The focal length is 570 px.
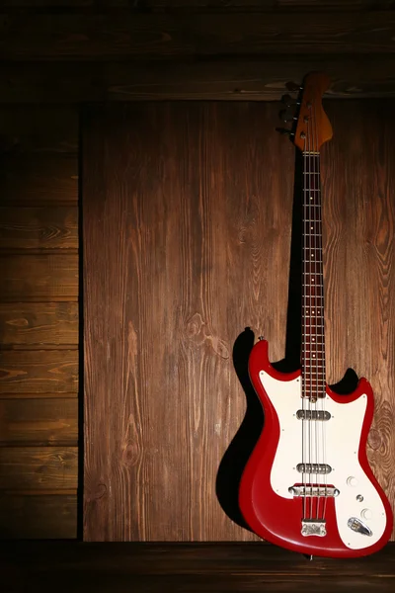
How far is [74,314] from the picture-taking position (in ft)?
5.68

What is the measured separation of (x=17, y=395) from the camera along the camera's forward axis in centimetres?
172

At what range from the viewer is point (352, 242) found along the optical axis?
5.66 feet

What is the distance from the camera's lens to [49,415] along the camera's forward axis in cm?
172

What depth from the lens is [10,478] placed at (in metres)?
1.71

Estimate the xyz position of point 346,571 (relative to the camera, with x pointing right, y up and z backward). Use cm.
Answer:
(40, -73, -152)

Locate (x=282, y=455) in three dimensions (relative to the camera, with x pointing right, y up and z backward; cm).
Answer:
(23, -43, -153)

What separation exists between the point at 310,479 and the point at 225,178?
0.90 m

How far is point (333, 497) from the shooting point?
4.97 ft

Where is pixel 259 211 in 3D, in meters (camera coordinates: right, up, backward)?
(0.19, 0.26, -1.73)

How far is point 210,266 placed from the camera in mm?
1720

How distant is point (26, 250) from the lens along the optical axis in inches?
68.2

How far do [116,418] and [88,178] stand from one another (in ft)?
2.38

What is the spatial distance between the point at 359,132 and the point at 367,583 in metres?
1.27

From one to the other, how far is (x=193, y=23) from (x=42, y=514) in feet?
5.07

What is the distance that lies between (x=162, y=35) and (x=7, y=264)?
84 cm

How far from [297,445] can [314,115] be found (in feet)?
3.09

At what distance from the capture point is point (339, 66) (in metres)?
1.73
